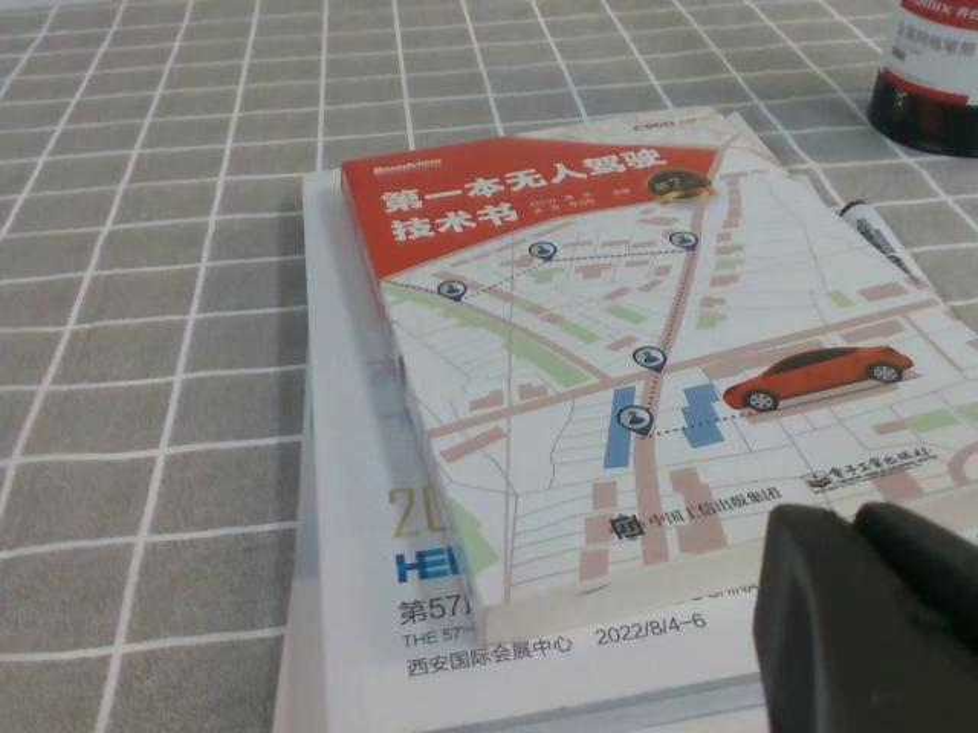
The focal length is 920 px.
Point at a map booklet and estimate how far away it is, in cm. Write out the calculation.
Pixel: (653, 347)
Opposite edges: (412, 409), (906, 277)
Size in the image = sqrt((906 - 412)^2 + (409 - 277)^2) = 511 px
True size: about 17.4 cm
Depth = focal length * true size / size in the image = 920 * 17.4 / 511 = 31.3 cm
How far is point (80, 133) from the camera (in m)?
0.517
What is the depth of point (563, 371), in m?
0.288
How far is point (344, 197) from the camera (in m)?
0.407
